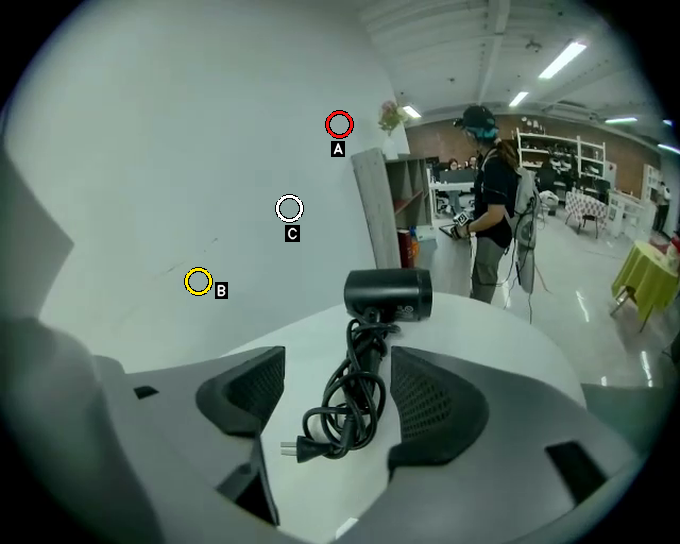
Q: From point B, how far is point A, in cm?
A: 69.7 cm
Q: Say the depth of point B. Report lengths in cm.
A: 26.8 cm
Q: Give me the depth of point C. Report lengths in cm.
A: 41.5 cm
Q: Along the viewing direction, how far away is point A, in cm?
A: 50.1 cm
